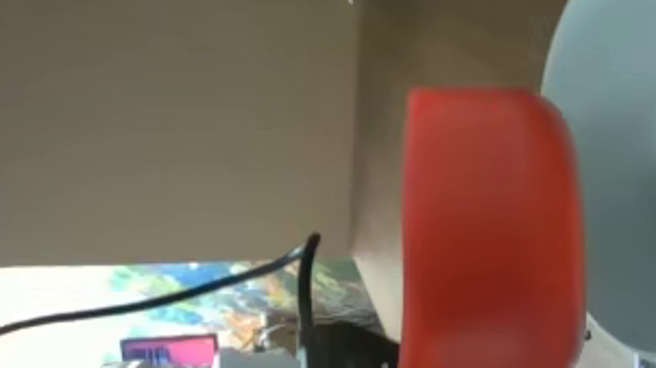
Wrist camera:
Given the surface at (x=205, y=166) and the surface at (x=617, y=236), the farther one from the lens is the surface at (x=205, y=166).
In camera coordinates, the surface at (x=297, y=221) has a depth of 108 cm.
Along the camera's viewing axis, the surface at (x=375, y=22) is 89 cm out.
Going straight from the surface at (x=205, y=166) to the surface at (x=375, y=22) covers 32 cm.
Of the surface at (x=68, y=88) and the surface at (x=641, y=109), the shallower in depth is the surface at (x=641, y=109).
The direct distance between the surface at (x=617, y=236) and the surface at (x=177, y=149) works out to 84 cm.
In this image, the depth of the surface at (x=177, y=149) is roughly 102 cm.
